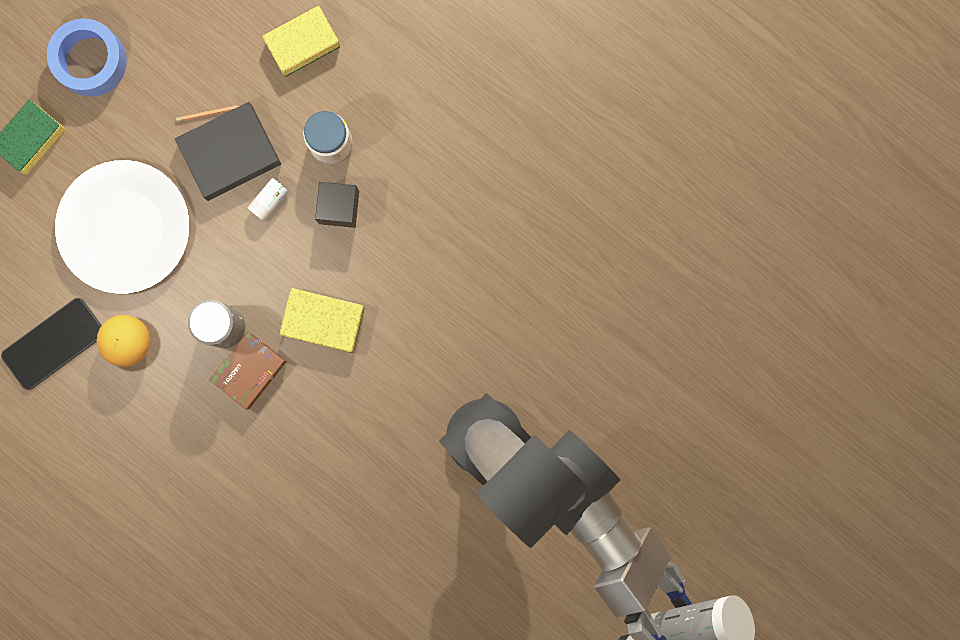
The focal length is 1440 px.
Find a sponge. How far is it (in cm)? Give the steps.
Position in the image: (28, 137)
Edge pixels: (6, 161), (47, 114)
Apparent size = √((47 − 6)² + (161 − 114)²) = 62 px
True size ≈ 9.4 cm
Depth = focal length × true size ÷ apparent size = 1440 × 9.4 ÷ 62 = 218.3 cm
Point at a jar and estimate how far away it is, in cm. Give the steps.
Position in the image: (327, 137)
Edge pixels: (315, 113), (339, 160)
Apparent size = √((339 − 315)² + (160 − 113)²) = 53 px
True size ≈ 8.1 cm
Depth = focal length × true size ÷ apparent size = 1440 × 8.1 ÷ 53 = 220.1 cm
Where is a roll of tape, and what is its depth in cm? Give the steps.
Position in the image: (64, 46)
Edge pixels: (57, 29), (115, 86)
Apparent size = √((115 − 57)² + (86 − 29)²) = 81 px
True size ≈ 12.1 cm
Depth = focal length × true size ÷ apparent size = 1440 × 12.1 ÷ 81 = 215.1 cm
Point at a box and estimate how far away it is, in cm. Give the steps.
Position in the image: (228, 151)
Edge pixels: (190, 170), (265, 132)
Apparent size = √((265 − 190)² + (170 − 132)²) = 84 px
True size ≈ 12.8 cm
Depth = focal length × true size ÷ apparent size = 1440 × 12.8 ÷ 84 = 219.4 cm
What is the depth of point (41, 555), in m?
2.196
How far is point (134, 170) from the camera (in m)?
2.216
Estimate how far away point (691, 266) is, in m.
2.226
